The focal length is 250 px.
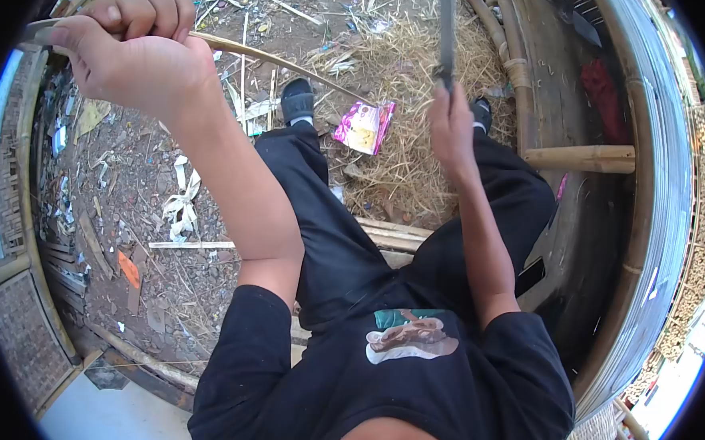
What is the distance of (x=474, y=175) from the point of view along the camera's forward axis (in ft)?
1.02

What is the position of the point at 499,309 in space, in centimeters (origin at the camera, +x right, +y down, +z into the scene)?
(20.3, 12.5, 28.0)

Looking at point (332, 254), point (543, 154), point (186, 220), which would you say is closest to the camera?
point (332, 254)

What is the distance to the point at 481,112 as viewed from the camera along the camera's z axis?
70.9 cm

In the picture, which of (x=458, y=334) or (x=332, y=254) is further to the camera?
(x=332, y=254)

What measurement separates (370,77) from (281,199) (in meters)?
0.70

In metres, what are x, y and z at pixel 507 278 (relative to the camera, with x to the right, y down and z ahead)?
(0.233, 0.089, 0.310)

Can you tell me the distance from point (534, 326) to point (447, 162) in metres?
0.26

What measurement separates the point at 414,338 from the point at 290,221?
0.20 metres

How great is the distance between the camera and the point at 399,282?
42.1 centimetres

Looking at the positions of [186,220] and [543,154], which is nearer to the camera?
[543,154]

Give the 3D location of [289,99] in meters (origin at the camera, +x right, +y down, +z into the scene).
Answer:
(-0.196, -0.372, 0.677)

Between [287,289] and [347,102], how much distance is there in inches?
27.49

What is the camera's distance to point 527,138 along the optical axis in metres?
0.55

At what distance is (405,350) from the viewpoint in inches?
9.08

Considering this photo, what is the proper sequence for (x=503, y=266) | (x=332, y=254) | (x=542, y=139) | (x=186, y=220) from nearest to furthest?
(x=503, y=266) < (x=332, y=254) < (x=542, y=139) < (x=186, y=220)

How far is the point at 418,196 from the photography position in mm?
819

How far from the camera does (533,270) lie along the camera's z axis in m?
0.58

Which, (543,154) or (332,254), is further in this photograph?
(543,154)

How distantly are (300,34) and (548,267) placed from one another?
3.977 feet

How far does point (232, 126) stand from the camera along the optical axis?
0.16 m

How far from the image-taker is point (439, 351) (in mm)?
238

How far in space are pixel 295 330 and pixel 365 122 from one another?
66.9 cm
